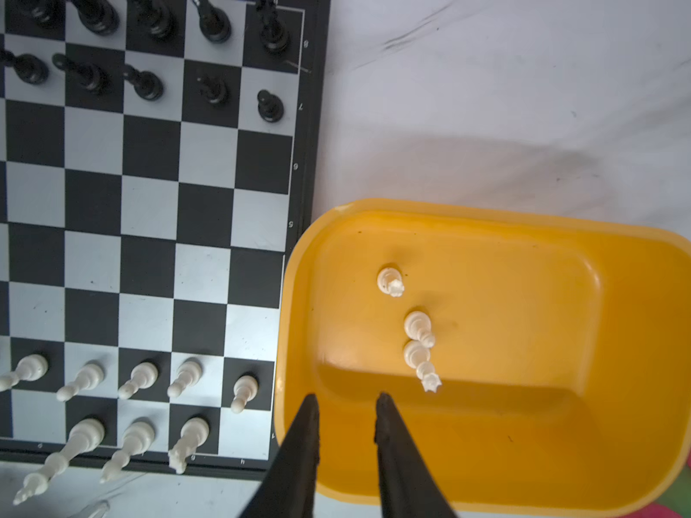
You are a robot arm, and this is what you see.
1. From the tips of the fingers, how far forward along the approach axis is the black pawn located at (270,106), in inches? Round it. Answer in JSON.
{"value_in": 5}
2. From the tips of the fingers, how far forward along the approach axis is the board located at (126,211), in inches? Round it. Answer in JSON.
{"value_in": 5}
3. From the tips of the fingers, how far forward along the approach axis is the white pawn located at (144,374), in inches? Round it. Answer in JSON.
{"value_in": 3}
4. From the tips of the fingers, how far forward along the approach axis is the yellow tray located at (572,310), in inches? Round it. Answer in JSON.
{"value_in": 5}
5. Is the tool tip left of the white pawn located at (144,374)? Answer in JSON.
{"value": false}
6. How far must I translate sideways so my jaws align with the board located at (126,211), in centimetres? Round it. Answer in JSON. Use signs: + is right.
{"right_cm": -14}
